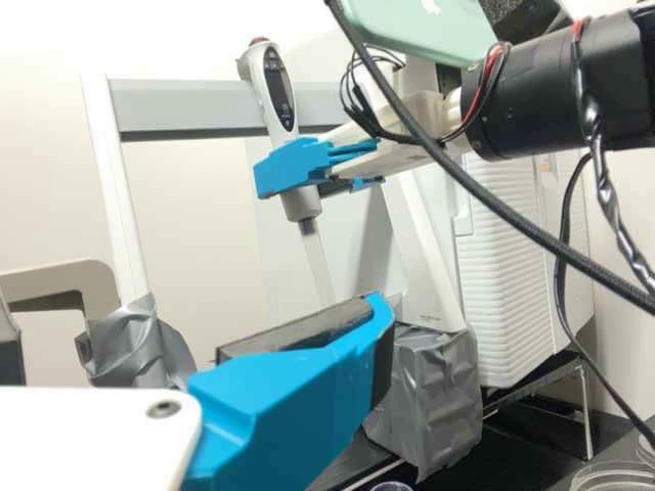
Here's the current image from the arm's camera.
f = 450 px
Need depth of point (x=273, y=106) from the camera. about 41.1 centimetres
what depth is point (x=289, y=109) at about 41.9 centimetres
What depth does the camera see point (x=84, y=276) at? about 31.7 centimetres
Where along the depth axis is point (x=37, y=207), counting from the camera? about 57.9 centimetres
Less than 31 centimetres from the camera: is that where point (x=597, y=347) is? no
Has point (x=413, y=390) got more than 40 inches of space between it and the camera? no
